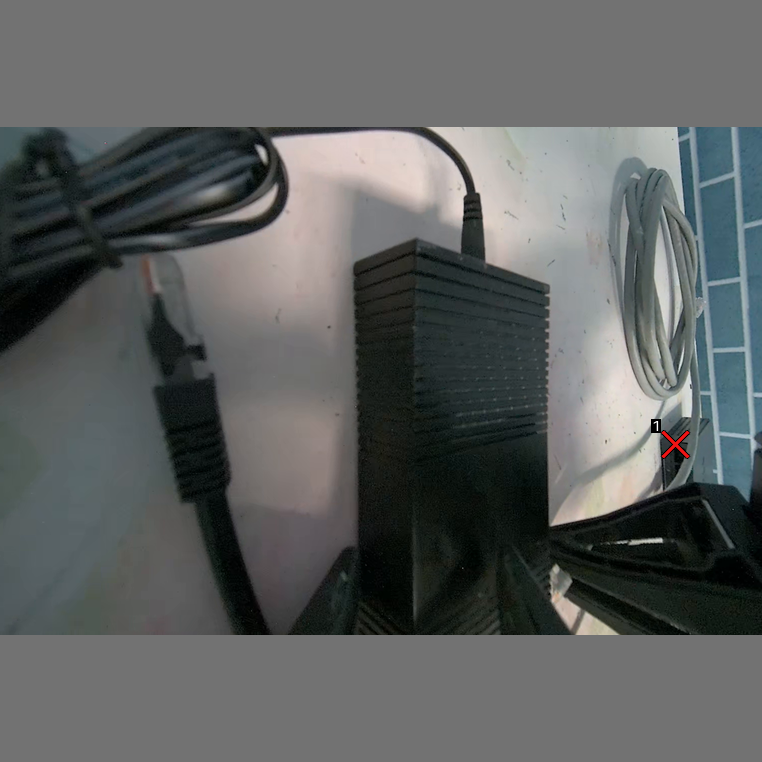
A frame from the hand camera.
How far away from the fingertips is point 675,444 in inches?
13 inches

